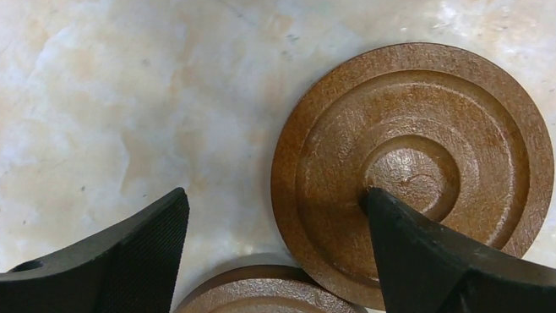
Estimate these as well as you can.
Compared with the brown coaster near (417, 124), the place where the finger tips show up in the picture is lower.
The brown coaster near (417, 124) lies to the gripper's right.
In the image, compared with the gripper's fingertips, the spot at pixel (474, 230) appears lower.
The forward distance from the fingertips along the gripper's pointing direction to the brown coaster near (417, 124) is 1.9 cm.
